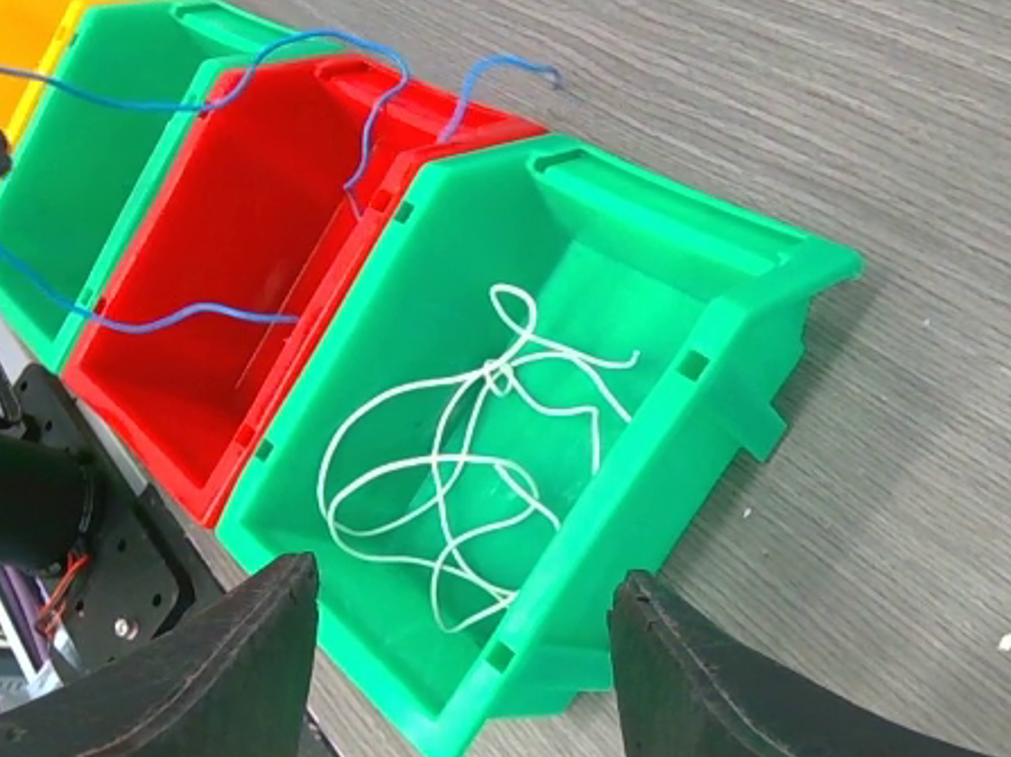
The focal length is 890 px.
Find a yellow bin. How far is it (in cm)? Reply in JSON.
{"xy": [28, 5], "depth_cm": 47.5}
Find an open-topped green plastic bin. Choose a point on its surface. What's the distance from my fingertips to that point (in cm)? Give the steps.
Where the fingertips would meet: pixel (459, 585), depth ≈ 14.9 cm
Open-topped green plastic bin: pixel (641, 270), depth ≈ 31.1 cm
Forward = object depth - fingertip depth = 31.1 - 14.9 = 16.2 cm
Right of the fingertips ≈ 6.1 cm
Down from the fingertips ≈ -9.1 cm
Straight-line distance = √(forward² + right² + down²) = √(16.2² + 6.1² + (-9.1)²) = 19.6 cm
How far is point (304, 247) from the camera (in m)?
0.398
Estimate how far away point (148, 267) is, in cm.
35.2
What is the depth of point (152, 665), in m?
0.097
